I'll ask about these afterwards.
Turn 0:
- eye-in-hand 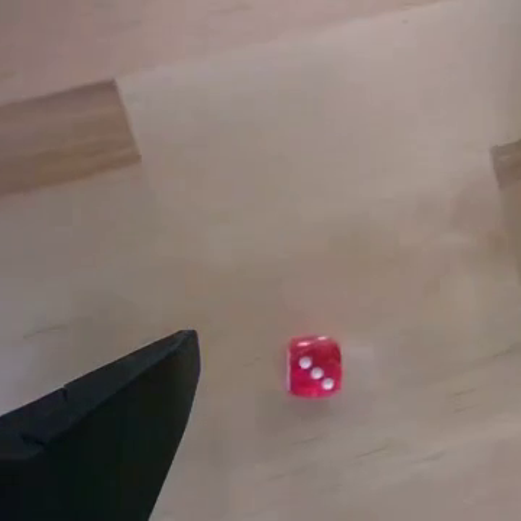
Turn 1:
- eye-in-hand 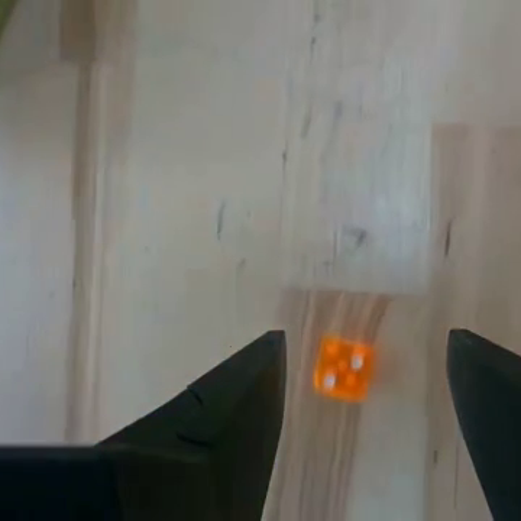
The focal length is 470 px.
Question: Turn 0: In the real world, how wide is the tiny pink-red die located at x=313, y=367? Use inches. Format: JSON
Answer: {"answer_in": 0.6}

